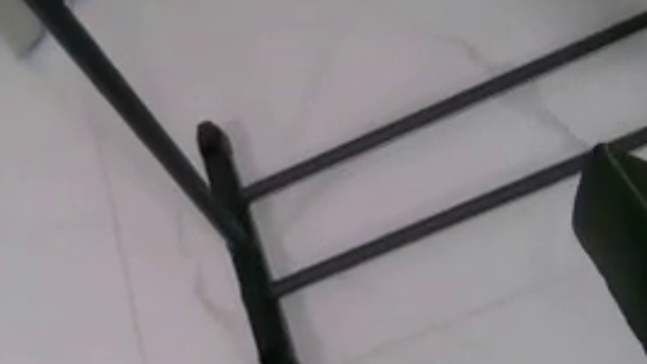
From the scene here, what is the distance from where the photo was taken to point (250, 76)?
1111 mm

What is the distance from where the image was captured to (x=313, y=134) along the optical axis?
40.69 inches

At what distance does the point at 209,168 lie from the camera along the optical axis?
3.299 feet

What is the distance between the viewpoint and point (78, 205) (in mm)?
1080

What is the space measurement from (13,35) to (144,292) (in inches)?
20.43

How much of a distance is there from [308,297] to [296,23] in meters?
0.42

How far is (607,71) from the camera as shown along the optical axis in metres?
0.96

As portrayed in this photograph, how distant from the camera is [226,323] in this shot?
3.048ft

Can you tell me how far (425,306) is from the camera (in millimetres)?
879

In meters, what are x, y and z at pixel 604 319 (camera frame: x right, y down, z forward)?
(0.274, 0.137, 0.822)

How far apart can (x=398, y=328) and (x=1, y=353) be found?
1.726ft

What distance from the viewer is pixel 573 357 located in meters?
0.81

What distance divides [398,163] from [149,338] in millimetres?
372

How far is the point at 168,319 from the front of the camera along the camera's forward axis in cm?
95.4

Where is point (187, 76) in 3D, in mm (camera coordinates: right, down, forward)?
(-202, -155, 1143)

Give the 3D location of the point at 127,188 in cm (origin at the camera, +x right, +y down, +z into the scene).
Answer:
(-27.5, 0.8, 107.2)

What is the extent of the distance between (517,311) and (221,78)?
0.53 m

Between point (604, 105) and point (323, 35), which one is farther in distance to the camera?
point (323, 35)

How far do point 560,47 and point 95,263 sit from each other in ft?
2.12
